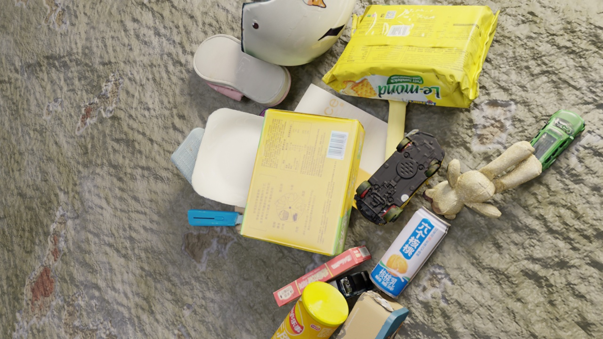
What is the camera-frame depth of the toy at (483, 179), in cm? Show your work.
Edge pixels: (424, 198), (542, 166)
Real span across the line of sight ≈ 16.8 cm
Span in pixels = √((542 - 424)² + (198 - 166)²) = 122 px
Focal length ≈ 430 px
Depth = focal length × real span / span in pixels = 430 × 16.8 / 122 = 59.2 cm
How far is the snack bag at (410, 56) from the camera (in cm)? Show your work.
Edge pixels: (322, 78), (478, 95)
Real span across the line of sight ≈ 24.2 cm
Span in pixels = √((478 - 322)² + (95 - 78)²) = 157 px
Depth = focal length × real span / span in pixels = 430 × 24.2 / 157 = 66.3 cm
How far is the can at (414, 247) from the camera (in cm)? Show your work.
Edge pixels: (437, 215), (381, 290)
Real span across the line of sight ≈ 13.8 cm
Span in pixels = √((437 - 381)² + (290 - 215)²) = 94 px
Depth = focal length × real span / span in pixels = 430 × 13.8 / 94 = 63.1 cm
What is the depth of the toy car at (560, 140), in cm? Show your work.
Edge pixels: (576, 113), (535, 157)
Real span across the line of sight ≈ 8.0 cm
Span in pixels = √((576 - 535)² + (157 - 113)²) = 60 px
Depth = focal length × real span / span in pixels = 430 × 8.0 / 60 = 57.3 cm
